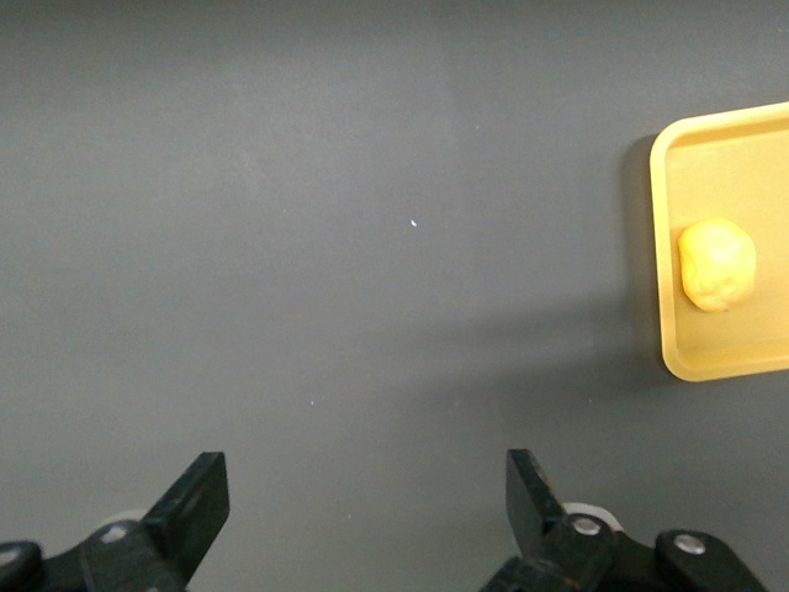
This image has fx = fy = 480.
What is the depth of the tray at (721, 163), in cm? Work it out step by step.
Real size ~ 26.0 cm
Edges: (719, 114), (719, 378)
Size in the image = 378 - 114 = 264 px
Distance = focal length * real size / size in the image = 480 * 26.0 / 264 = 47.3 cm
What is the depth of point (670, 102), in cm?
47.1
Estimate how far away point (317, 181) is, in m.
0.488
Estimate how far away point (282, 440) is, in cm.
53.6
